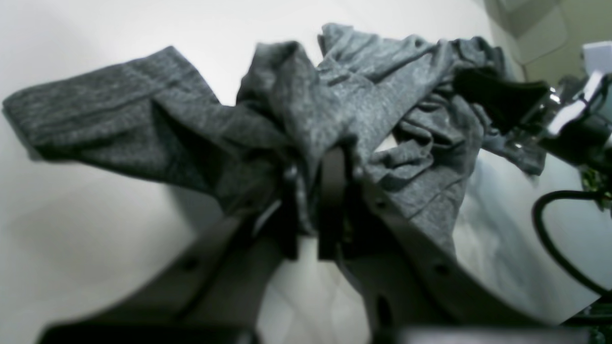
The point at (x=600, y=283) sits 61 cm from the camera.
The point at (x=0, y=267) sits 13 cm from the camera.
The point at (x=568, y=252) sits 54 cm from the camera.
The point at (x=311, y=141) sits 10 cm from the camera.
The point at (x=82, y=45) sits 17 cm from the camera.
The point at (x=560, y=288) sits 47 cm from the camera.
